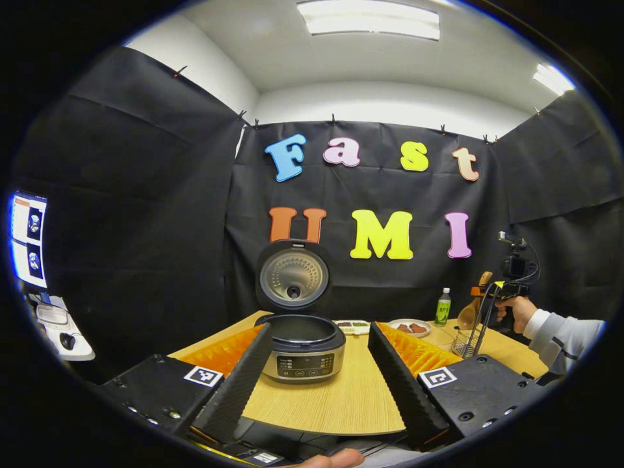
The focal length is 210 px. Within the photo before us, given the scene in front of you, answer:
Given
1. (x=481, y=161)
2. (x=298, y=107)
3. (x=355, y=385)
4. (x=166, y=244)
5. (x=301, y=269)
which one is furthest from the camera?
(x=298, y=107)

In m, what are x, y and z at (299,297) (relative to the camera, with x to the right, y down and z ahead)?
(-0.036, 0.203, 0.559)

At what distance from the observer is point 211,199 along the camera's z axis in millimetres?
1017

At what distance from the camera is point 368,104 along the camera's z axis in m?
1.550

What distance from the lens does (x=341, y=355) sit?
36.7 cm

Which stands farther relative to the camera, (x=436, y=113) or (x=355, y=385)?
(x=436, y=113)

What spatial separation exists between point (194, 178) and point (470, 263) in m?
1.600

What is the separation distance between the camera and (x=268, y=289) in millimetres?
535

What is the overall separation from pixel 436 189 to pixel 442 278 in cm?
58.3

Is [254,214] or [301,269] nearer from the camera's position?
[301,269]

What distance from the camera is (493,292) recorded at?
29.2cm

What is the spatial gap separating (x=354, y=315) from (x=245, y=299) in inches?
23.77

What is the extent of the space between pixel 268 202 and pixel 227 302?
2.287 ft

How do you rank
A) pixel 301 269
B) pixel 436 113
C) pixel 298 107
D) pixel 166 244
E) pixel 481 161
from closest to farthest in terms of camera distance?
1. pixel 301 269
2. pixel 166 244
3. pixel 481 161
4. pixel 436 113
5. pixel 298 107

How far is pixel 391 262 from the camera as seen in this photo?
3.324ft

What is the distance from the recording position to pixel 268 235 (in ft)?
3.630

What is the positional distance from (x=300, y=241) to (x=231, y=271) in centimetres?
74.1

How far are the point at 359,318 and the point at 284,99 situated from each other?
232.8 centimetres

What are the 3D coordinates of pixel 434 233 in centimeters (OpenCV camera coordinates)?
(66.6, -0.4, 98.9)

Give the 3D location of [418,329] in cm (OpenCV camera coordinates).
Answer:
(43.6, 45.7, 69.2)

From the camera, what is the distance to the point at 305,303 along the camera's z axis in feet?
1.826

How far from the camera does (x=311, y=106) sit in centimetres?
166.6

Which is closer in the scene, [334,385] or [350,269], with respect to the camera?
[334,385]
